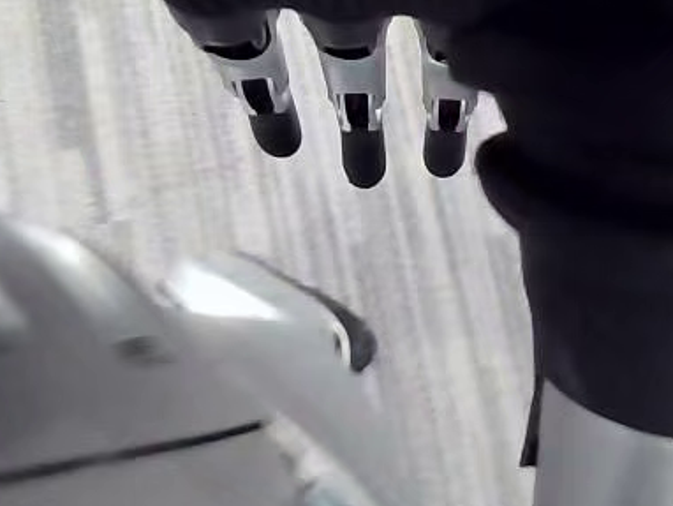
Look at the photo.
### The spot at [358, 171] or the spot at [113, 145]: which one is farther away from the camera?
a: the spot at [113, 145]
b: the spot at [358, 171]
a

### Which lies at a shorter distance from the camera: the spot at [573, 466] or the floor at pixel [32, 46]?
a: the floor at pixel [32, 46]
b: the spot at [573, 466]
b

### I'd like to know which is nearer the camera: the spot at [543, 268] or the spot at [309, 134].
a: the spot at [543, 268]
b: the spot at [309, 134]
a

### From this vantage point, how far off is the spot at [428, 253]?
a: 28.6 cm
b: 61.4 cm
b

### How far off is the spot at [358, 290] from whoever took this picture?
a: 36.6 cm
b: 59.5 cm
b

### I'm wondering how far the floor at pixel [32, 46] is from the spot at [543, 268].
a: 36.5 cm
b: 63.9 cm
b

